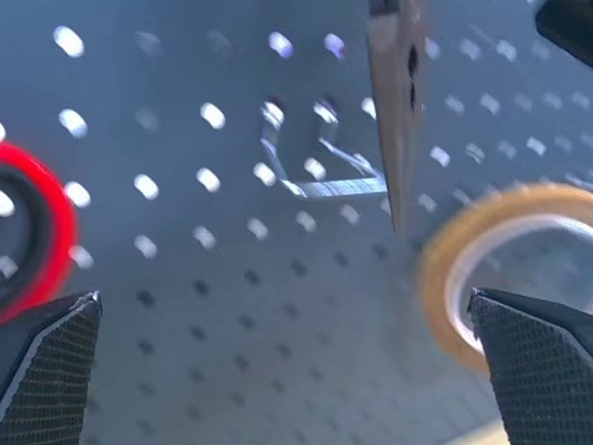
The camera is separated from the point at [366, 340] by 11 in.
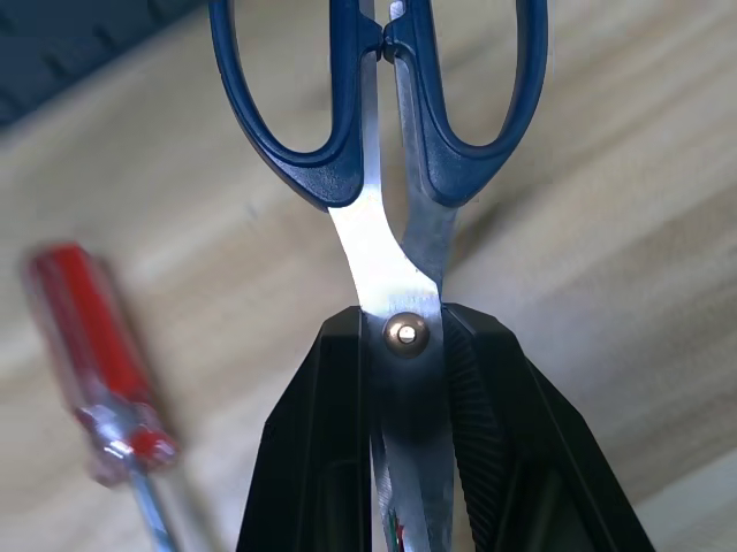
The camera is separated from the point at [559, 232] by 6 in.
